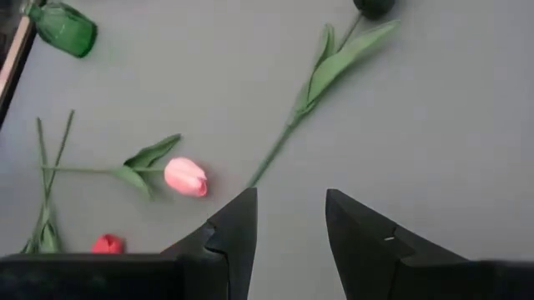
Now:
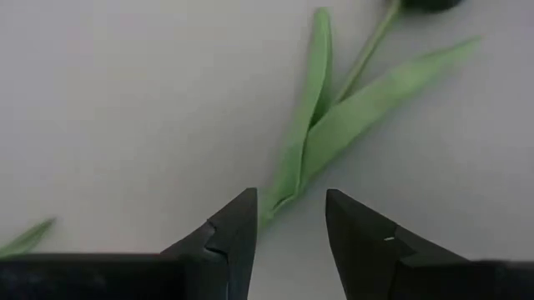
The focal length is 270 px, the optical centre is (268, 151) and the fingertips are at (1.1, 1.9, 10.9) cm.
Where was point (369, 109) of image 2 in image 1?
[343, 56]
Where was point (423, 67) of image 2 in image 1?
[371, 37]
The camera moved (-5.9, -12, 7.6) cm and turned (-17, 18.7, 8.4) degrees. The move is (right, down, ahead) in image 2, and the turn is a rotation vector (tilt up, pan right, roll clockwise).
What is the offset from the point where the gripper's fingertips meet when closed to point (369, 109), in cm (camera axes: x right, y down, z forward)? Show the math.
Match in image 1: (343, 56)
Lens distortion: small
Without the rotation = (343, 56) rotated by (17, -18.7, -8.4) degrees = (235, -49)
Shift in y = -49 - 109 = -158 px
Pixels from centre = -49 - 151 = -200 px
Depth = (focal length * move down - pixels from centre * move ahead) / shift = (270 * (-12) - (-200) * 7.6) / (-158) = (-3240 - (-1520)) / (-158) = -1720 / (-158) = 10.9 cm
Right of the camera = (x - centre x) * depth / focal length = (369 - 268) * 10.9 / 270 = 4.1 cm
Down from the camera = (y - centre y) * depth / focal length = (109 - 151) * 10.9 / 270 = -1.7 cm
Offset = (right, down, depth) - fingertips = (4.1, -1.7, 10.9) - (1.1, 1.9, 10.9) = (3.0, -3.6, 0.0) cm
Would closing now pinch that exact spot? no
